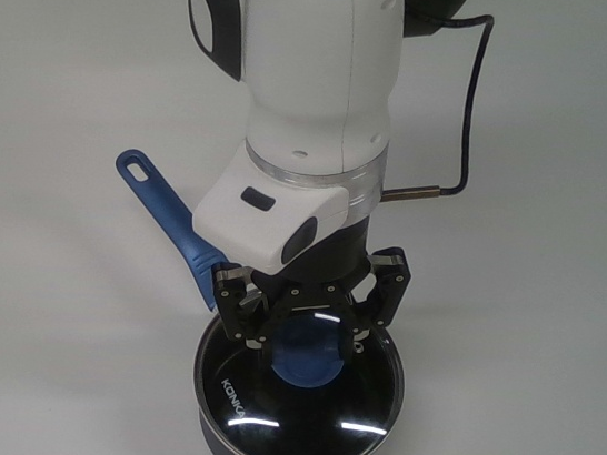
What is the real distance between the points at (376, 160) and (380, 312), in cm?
16.4
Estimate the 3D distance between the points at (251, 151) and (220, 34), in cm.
6.9
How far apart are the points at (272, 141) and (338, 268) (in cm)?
11.2
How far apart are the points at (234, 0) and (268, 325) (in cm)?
24.3
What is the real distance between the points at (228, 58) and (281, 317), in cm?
20.1
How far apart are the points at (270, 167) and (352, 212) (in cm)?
6.0
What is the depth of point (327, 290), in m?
0.686
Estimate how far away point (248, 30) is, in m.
0.536
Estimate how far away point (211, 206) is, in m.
0.592
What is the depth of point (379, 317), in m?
0.725
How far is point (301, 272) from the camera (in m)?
0.646
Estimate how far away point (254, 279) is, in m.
0.688
